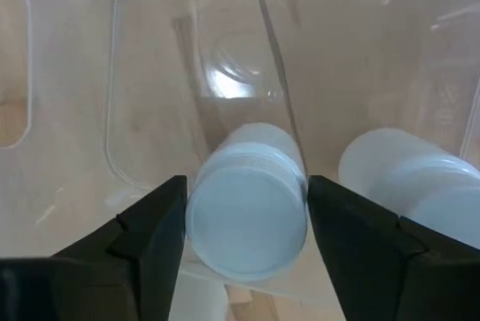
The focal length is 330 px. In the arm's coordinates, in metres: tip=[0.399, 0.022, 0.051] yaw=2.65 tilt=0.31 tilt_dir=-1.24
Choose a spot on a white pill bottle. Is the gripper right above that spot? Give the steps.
White pill bottle: at (246, 209)
Where the gripper would land: (254, 193)
Gap right in the picture ≈ 0.000 m
Gap up in the picture ≈ 0.000 m
Picture right, in the arm's axes = (cos(yaw), sin(yaw)) = (cos(2.65), sin(2.65)) = (-0.882, 0.472)
Picture up, in the arm's axes = (-sin(yaw), cos(yaw)) = (-0.472, -0.882)
Move = gap right × picture right + gap up × picture up = 0.000 × (-0.882, 0.472) + 0.000 × (-0.472, -0.882) = (0.000, 0.000) m
New position = tip + move = (0.399, 0.022) + (0.000, 0.000) = (0.399, 0.022) m
Length of the move = √(0.000² + 0.000²) = 0.000 m
Lined up (within 0.02 m)? 0.000 < 0.02, so yes
